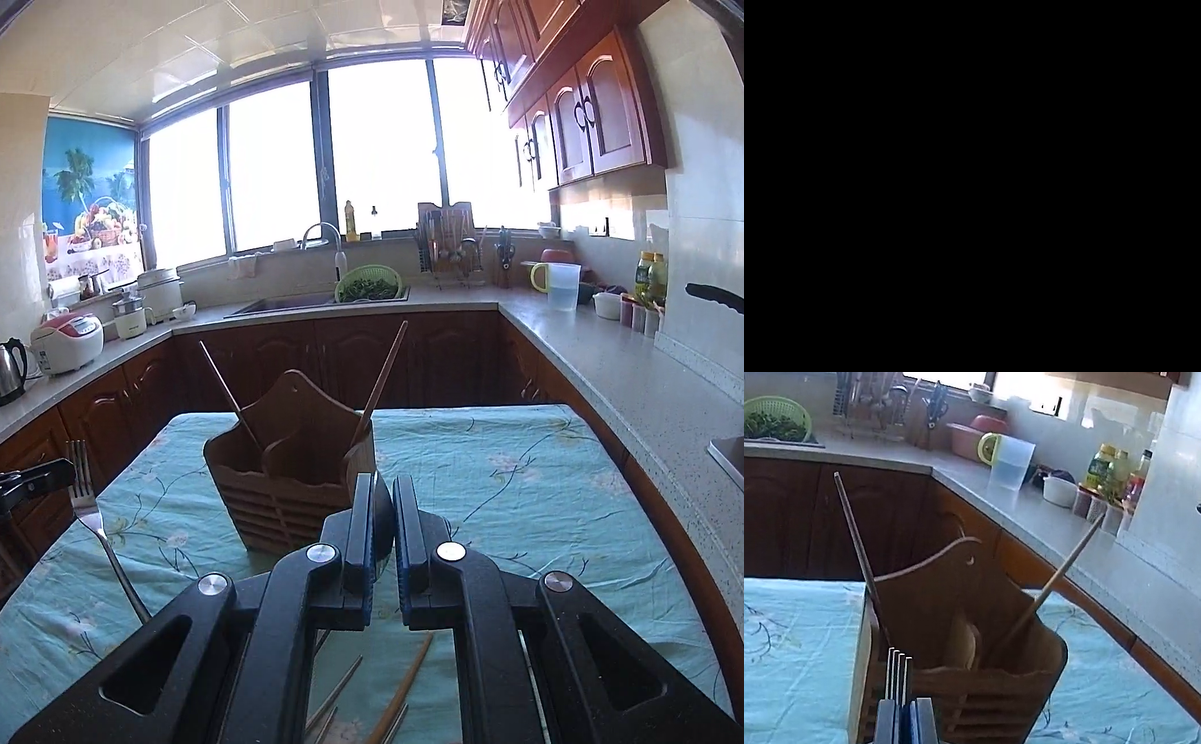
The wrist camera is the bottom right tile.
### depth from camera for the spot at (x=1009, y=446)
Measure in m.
1.447 metres

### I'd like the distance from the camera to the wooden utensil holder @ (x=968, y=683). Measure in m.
0.303 metres

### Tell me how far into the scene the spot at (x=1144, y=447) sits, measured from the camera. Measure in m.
1.327 metres

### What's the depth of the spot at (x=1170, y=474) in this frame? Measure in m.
1.032 metres

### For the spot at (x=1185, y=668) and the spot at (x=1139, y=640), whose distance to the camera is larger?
the spot at (x=1139, y=640)

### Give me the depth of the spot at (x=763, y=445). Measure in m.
1.170 metres

